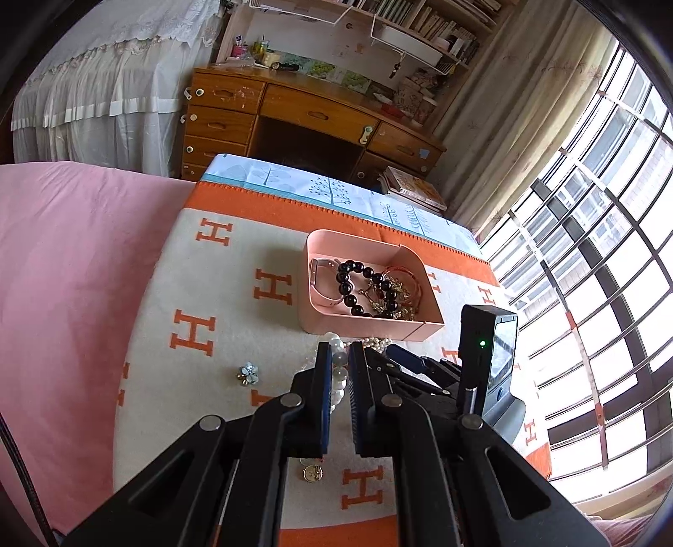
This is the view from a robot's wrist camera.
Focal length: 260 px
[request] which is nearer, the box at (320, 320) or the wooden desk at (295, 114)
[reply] It looks like the box is nearer.
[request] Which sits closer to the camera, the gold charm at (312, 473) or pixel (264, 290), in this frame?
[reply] Looks like the gold charm at (312, 473).
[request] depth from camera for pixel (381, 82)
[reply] Pixel (381, 82) sits about 45.5 in away.
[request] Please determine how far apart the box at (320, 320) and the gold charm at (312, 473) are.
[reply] Somewhere around 6.1 in.
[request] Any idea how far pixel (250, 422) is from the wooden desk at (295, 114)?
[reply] About 44.4 in.
